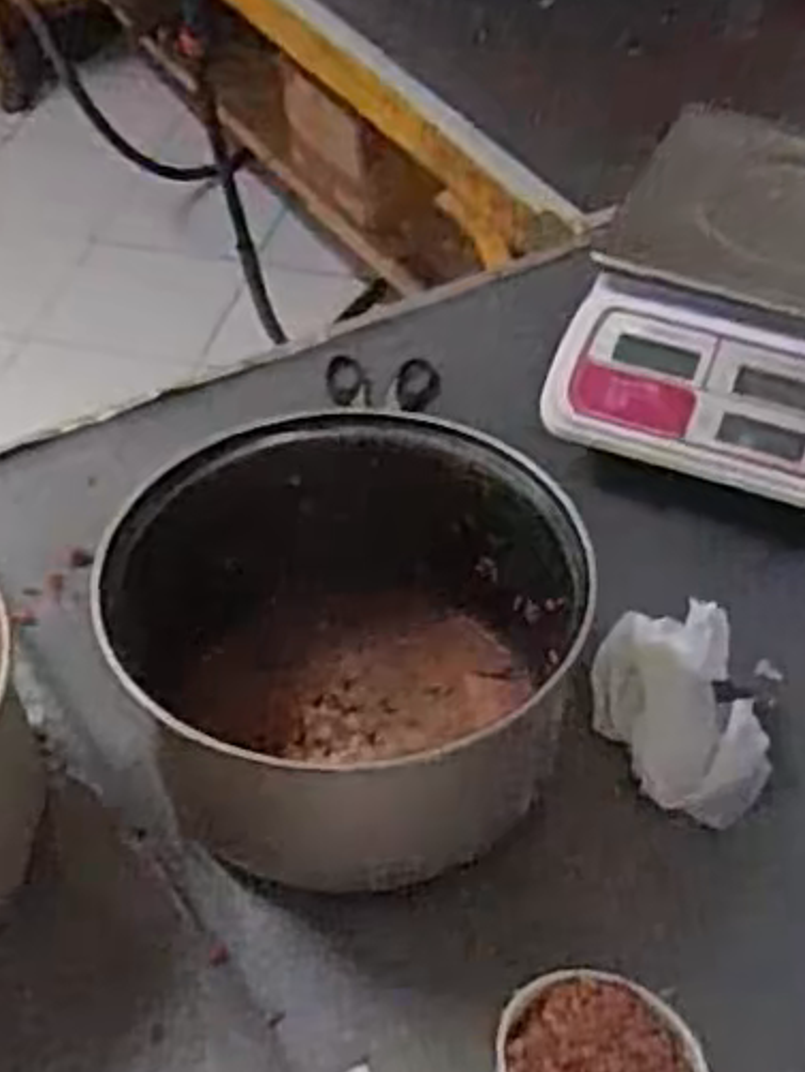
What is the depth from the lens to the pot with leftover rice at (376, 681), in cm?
66.7
